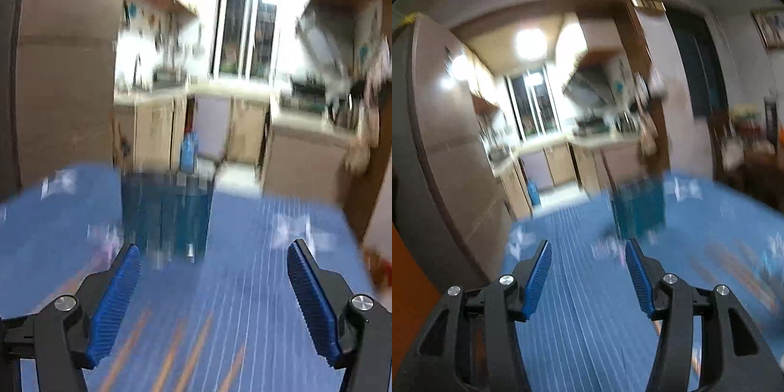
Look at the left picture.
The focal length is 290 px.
The camera is separated from the tall fridge located at 57,45 by 32.4 inches.
In the depth comparison of the kitchen located at 242,73 and pixel 122,325, the closer one is pixel 122,325.
The 3D distance between the tall fridge located at 57,45 and the kitchen located at 242,73 comes to 111.4 inches.
